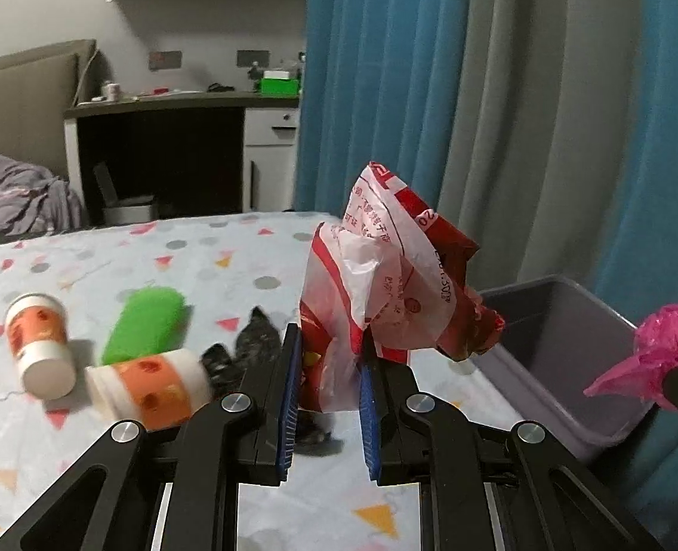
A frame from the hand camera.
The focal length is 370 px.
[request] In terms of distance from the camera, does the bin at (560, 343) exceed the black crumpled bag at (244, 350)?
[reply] yes
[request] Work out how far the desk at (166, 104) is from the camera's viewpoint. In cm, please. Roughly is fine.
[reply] Estimated at 111 centimeters.
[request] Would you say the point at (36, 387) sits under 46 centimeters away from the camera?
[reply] yes
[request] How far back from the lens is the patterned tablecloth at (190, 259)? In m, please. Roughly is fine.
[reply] I'd estimate 0.48 meters.
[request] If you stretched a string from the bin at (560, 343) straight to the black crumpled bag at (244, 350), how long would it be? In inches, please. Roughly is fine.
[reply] Best guess: 18 inches.
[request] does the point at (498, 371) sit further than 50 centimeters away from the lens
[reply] no
